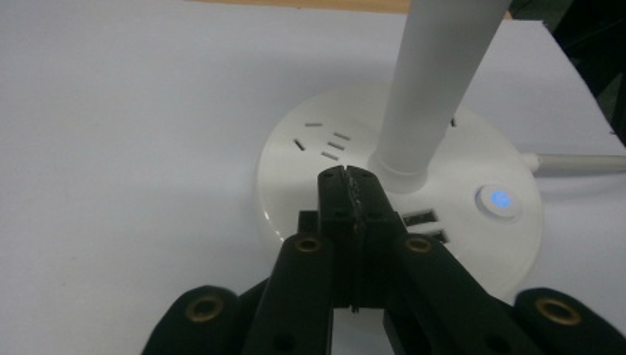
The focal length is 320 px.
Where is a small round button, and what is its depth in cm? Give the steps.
Position in the image: (498, 203)
Edges: (476, 202), (520, 202)
Size in the image = 520 - 476 = 44 px
Physical size ~ 1.8 cm
Distance = focal length * physical size / size in the image = 320 * 1.8 / 44 = 13.1 cm
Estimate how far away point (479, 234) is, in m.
0.118
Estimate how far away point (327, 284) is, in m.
0.060
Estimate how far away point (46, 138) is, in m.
0.178
